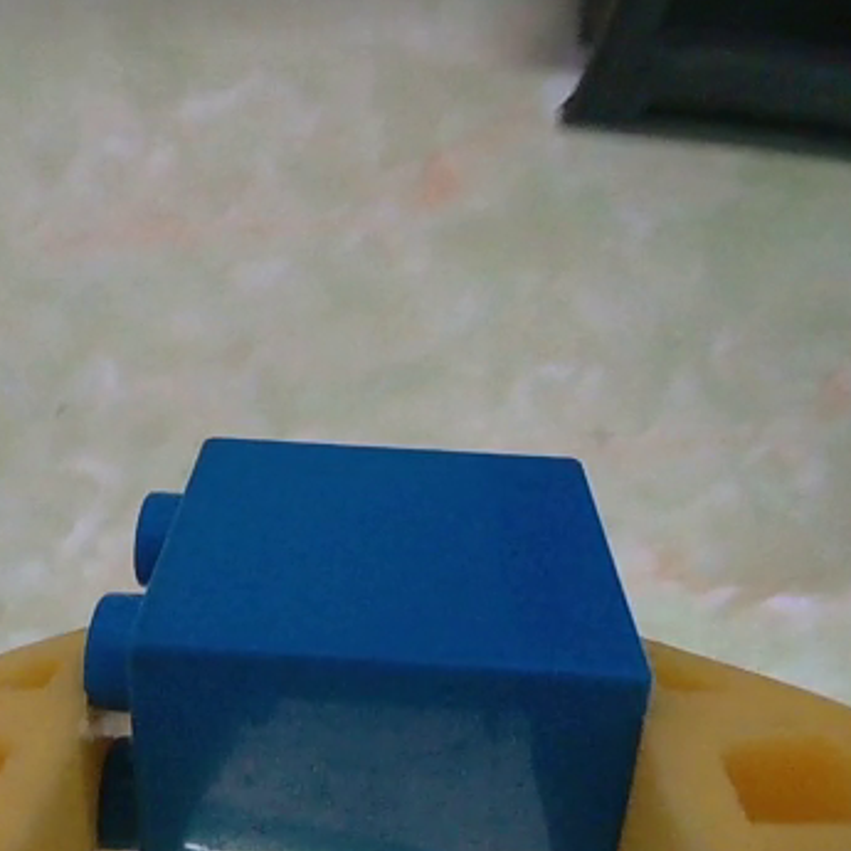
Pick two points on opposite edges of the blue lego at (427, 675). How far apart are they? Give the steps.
Physical size ≈ 4.2 cm
Edge pixels: (85, 675), (649, 675)
Apparent size = 649 − 85 = 564 px
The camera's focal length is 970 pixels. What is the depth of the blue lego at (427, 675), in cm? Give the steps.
Distance = focal length × physical size ÷ apparent size = 970 × 4.2 ÷ 564 = 7.2 cm
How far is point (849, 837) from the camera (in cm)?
5.8
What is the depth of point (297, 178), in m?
0.240
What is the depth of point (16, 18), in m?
0.230
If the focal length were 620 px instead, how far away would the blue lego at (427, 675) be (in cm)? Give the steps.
Distance = focal length × physical size ÷ apparent size = 620 × 4.2 ÷ 564 = 4.6 cm
